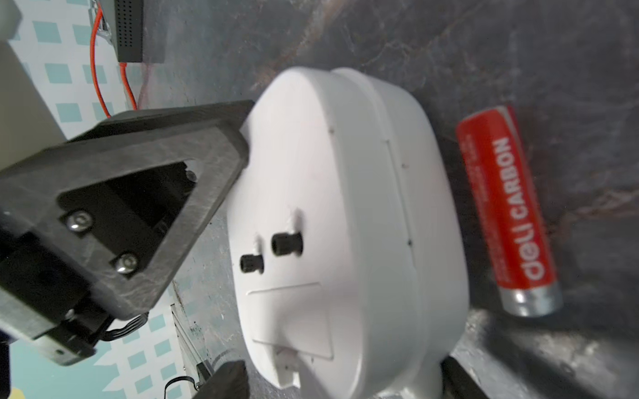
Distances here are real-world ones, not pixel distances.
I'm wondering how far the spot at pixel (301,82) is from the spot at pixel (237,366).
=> Approx. 7.9 cm
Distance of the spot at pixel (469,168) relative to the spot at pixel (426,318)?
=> Approx. 3.8 cm
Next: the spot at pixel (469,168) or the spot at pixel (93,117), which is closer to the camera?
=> The spot at pixel (469,168)
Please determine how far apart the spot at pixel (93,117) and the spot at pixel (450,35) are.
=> Approx. 67.4 cm
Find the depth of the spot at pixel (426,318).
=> Approx. 7.3 cm
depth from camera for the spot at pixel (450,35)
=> Approx. 8.6 cm
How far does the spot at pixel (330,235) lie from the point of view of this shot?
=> Approx. 7.5 cm
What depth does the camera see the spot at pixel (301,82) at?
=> Approx. 8.4 cm
